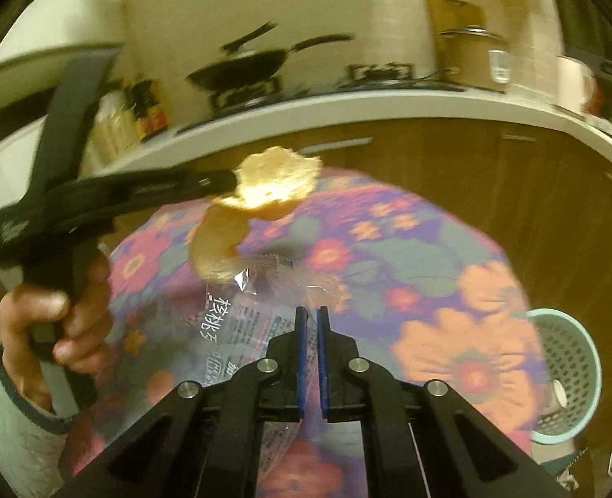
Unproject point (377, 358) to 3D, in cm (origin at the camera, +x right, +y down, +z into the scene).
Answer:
(5.1, 8.0, 16.6)

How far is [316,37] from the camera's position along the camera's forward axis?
0.522 m

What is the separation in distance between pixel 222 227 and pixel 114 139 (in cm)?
68.1

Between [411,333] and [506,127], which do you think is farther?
[506,127]

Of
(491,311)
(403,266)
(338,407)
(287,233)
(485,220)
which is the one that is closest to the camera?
(338,407)

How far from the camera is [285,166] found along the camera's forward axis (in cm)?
20.8

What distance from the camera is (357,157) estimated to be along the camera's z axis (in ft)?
1.620

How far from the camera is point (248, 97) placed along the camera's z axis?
0.637m

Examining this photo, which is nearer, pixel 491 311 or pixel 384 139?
pixel 491 311

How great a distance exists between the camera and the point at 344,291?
219mm

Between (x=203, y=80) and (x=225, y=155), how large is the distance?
313mm

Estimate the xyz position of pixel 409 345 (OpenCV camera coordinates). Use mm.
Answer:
(77, 72, 168)

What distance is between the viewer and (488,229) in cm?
63.7

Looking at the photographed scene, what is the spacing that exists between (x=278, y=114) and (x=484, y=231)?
0.665 metres

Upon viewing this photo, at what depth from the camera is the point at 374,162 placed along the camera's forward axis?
19.80 inches

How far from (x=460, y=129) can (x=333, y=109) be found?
29.7 cm

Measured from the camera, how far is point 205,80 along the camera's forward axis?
54.4 cm

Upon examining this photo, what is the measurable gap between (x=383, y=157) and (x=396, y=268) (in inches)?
13.80

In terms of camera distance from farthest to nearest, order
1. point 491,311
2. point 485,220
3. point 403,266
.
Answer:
point 485,220, point 403,266, point 491,311

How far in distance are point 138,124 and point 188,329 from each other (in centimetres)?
81.5

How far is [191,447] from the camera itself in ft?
0.155

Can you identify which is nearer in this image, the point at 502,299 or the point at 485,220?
the point at 502,299

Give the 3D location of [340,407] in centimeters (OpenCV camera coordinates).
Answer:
(1.0, 4.6, 6.3)
